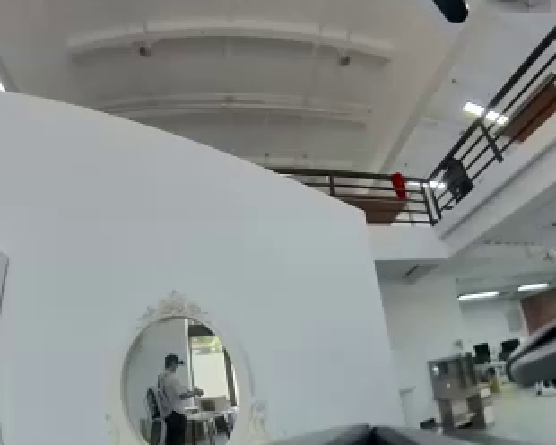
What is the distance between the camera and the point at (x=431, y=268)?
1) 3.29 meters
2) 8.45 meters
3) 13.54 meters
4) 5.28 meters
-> 1)
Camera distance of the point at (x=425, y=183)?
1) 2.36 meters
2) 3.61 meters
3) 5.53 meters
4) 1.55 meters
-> 2)
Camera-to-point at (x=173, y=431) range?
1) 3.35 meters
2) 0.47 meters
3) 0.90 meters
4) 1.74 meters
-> 3)
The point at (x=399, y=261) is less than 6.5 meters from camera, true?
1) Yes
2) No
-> 1)
